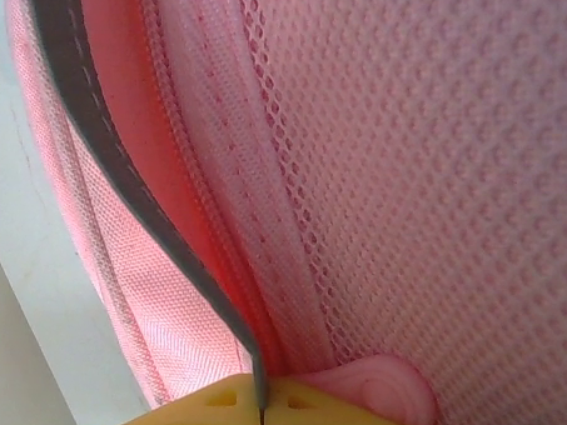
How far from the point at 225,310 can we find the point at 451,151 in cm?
4.2

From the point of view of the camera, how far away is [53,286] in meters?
0.45

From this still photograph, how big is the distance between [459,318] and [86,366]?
0.47m

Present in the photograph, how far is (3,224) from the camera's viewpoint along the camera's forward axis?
1.584 feet

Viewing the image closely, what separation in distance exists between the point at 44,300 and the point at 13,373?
16.7 cm

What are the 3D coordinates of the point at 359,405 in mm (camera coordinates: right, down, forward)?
(12, 31, 79)

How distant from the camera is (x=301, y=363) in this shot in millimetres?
96

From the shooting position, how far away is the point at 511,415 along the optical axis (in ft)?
0.22

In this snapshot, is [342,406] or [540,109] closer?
[540,109]

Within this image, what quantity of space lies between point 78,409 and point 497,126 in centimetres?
57.8

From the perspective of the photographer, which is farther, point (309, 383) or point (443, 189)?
point (309, 383)

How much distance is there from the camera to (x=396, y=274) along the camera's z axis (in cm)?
7.4

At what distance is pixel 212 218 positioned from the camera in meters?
0.10

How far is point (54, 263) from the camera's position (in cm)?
42.8

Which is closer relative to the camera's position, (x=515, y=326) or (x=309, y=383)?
(x=515, y=326)

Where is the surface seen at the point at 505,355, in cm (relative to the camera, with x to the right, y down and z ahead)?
(2.9, 1.9, 6.5)

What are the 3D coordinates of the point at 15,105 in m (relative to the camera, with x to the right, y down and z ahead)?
(-0.208, -0.083, 0.371)

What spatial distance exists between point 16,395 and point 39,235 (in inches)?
10.46

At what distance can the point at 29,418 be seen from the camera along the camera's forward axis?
573 millimetres

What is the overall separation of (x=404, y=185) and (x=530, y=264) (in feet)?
0.06

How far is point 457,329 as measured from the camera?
0.07m
